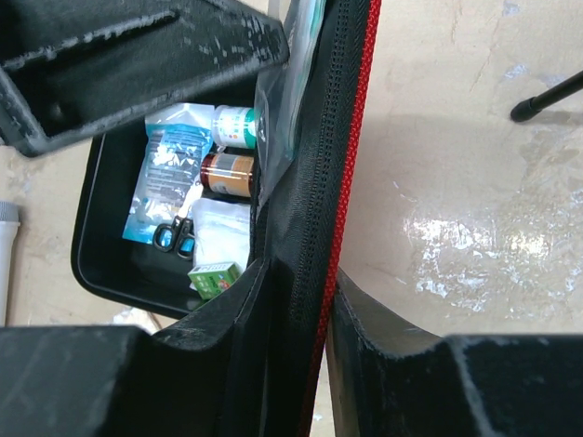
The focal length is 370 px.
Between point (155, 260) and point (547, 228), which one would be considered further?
point (155, 260)

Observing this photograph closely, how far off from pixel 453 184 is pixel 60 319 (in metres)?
0.52

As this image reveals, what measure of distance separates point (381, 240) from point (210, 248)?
7.06 inches

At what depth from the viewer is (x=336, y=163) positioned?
103 millimetres

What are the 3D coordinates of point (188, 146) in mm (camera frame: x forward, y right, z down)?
(435, -122, -85)

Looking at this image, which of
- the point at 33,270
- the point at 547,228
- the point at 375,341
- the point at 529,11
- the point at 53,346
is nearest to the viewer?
the point at 53,346

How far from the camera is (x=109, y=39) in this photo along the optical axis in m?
0.10

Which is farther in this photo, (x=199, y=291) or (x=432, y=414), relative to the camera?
(x=199, y=291)

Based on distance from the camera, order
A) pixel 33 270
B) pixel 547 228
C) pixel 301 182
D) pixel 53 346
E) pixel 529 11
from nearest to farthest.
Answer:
pixel 53 346 < pixel 301 182 < pixel 547 228 < pixel 529 11 < pixel 33 270

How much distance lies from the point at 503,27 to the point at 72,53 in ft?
1.35

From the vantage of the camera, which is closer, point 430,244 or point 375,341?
point 375,341

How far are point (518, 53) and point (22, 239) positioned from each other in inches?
26.40

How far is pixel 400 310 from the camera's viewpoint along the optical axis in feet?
1.19

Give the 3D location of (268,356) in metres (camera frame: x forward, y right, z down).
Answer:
(0.124, -0.008, 0.047)

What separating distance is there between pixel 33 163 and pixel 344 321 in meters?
0.62

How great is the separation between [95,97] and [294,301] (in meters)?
0.09

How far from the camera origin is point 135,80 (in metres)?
0.11

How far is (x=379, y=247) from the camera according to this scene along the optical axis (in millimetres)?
376

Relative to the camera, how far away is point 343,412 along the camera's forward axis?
85 mm

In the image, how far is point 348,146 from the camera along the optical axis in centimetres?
10.2

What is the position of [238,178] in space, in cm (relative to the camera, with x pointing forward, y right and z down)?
(38.0, -5.5, -4.1)

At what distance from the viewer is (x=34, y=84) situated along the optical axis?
4.08 inches

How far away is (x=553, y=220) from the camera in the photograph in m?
0.33
